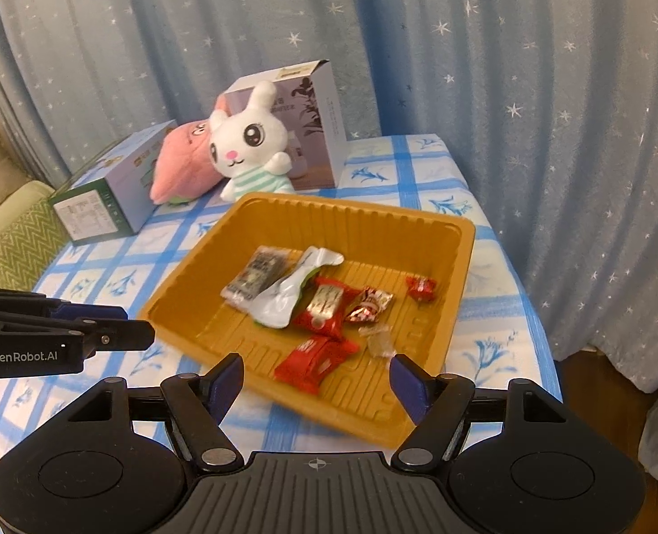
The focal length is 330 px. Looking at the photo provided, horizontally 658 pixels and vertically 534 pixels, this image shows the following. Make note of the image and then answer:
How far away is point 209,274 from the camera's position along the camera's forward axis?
352 mm

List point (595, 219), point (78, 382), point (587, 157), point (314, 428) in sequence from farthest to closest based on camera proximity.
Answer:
1. point (595, 219)
2. point (587, 157)
3. point (78, 382)
4. point (314, 428)

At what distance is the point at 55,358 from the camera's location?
107 mm

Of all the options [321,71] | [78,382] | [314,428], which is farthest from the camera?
[321,71]

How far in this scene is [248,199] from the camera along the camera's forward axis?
0.395m

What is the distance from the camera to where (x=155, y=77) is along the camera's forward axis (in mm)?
687

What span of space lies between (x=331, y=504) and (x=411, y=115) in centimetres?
69.0

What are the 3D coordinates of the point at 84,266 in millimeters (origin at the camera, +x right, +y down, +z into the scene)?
(-447, -6, 501)

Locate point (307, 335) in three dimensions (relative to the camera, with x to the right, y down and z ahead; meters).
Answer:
(-0.020, 0.066, 0.316)

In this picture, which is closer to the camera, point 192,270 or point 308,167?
point 192,270

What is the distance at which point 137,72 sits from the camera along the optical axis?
25.87 inches

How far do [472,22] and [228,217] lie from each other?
48.9cm

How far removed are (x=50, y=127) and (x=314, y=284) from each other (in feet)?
4.520

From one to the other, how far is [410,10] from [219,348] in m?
0.618

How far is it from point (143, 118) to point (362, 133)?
59.5 cm

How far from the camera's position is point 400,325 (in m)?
0.307

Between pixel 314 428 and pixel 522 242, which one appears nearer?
pixel 314 428

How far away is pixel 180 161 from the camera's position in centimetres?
50.0

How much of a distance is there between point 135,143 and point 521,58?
747mm

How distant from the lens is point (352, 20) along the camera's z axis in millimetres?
483

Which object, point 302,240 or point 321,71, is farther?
point 321,71

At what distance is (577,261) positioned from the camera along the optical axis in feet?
2.206

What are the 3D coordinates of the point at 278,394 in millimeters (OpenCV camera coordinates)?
(-34, 86, 214)
